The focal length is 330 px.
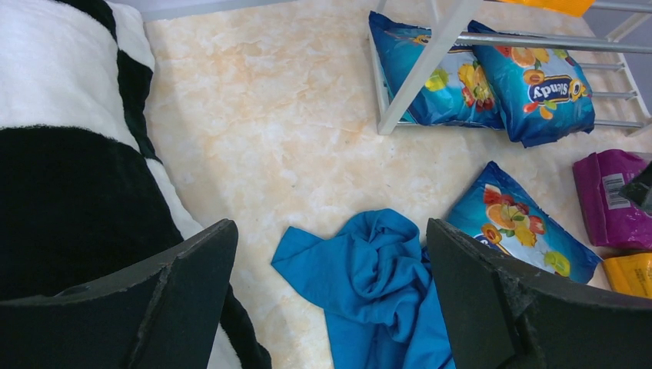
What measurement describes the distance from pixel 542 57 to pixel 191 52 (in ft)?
1.64

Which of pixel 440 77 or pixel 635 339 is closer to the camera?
pixel 635 339

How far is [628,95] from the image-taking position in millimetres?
563

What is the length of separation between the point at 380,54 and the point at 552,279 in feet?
1.44

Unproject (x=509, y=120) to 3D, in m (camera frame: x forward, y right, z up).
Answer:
(0.441, 0.238, 0.086)

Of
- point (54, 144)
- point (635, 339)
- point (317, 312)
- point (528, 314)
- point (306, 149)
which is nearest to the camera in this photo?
point (635, 339)

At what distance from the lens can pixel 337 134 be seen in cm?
47.1

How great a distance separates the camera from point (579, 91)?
0.47m

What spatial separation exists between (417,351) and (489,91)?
0.35 m

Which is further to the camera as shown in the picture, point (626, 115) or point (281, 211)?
point (626, 115)

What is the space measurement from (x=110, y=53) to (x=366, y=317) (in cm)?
39.0

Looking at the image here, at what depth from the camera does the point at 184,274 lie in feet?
0.31

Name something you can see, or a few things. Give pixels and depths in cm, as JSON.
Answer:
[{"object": "loose blue bag", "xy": [523, 231], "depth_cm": 42.5}, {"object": "teal cloth", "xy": [385, 285], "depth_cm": 36.4}]

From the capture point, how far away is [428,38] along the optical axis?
471 mm

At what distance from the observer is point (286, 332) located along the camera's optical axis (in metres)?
0.38

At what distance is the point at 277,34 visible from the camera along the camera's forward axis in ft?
1.68

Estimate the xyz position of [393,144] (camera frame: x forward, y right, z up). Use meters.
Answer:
(0.480, 0.089, 0.058)

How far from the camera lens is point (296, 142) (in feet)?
1.49
